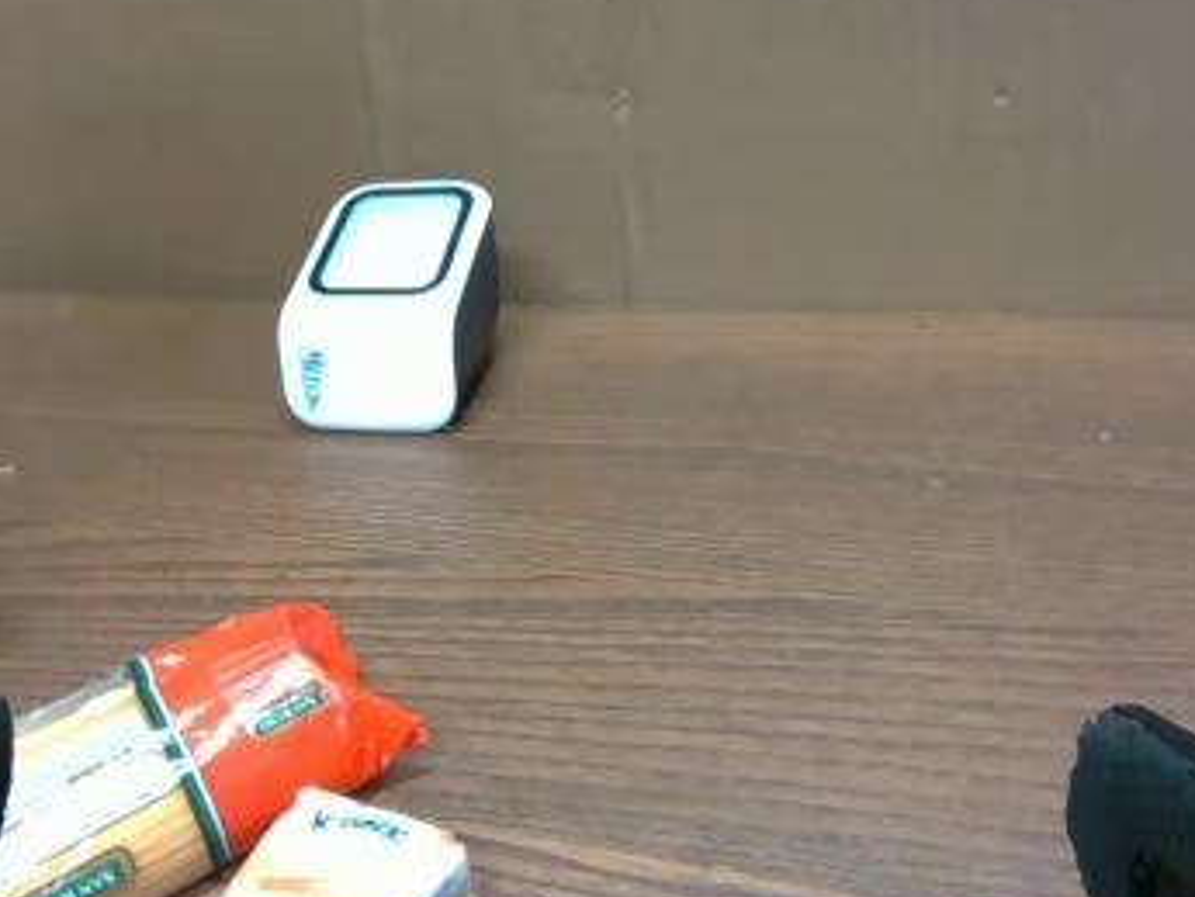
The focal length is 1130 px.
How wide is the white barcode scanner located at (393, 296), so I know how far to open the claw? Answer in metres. 0.106 m
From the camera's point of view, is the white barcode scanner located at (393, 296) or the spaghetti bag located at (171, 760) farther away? the white barcode scanner
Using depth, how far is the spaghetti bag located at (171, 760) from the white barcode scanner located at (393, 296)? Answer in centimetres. 26.7 cm
